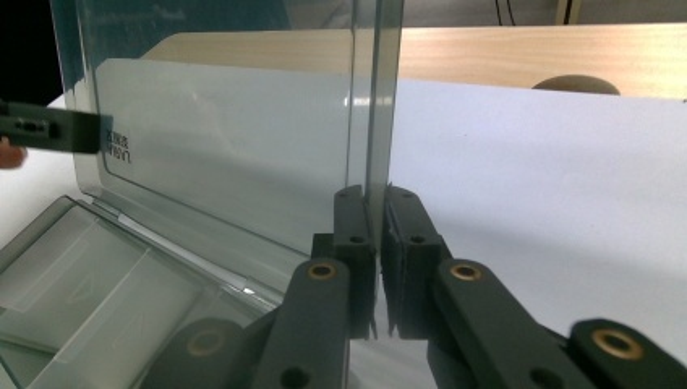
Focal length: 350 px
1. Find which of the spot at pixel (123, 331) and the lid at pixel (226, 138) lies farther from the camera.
the lid at pixel (226, 138)
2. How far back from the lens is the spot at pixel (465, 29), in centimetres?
roughly 29.8 centimetres
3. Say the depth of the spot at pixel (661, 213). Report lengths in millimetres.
roughly 137 millimetres
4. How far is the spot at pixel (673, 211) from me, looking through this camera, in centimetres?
roughly 13.6 centimetres
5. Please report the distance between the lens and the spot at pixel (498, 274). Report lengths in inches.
roughly 5.6 inches
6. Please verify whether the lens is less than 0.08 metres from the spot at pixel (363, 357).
no
